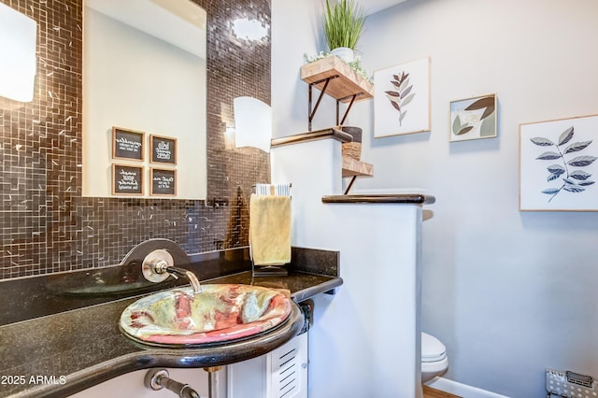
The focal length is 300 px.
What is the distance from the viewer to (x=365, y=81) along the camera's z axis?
194 cm

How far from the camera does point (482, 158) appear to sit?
1.93 metres

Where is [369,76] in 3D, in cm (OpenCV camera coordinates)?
(56, -98, 235)

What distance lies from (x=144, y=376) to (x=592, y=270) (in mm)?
2199

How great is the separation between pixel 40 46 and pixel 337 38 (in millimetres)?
1548

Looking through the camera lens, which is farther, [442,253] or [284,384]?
[442,253]

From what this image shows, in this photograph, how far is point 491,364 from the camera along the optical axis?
1.85 metres

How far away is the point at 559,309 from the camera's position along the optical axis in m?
1.68

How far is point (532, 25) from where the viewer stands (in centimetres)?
178

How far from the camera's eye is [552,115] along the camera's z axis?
172 cm

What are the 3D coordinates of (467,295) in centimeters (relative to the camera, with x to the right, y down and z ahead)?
(111, 64, 195)

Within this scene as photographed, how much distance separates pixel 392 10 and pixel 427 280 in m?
2.02

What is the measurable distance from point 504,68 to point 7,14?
2360 millimetres

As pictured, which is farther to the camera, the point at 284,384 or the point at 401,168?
the point at 401,168

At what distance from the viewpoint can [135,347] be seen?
0.66 m

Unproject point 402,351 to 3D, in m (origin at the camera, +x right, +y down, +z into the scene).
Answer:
(0.43, 0.63, 1.22)

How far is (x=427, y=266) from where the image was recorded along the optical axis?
2.10 meters

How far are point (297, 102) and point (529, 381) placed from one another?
2.17 m

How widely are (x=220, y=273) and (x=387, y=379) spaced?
857mm

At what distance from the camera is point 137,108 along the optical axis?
1.07m

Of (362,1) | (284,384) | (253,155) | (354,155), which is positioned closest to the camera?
(284,384)

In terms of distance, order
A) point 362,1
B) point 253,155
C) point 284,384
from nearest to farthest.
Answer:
1. point 284,384
2. point 253,155
3. point 362,1

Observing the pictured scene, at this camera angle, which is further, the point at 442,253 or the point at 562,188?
the point at 442,253
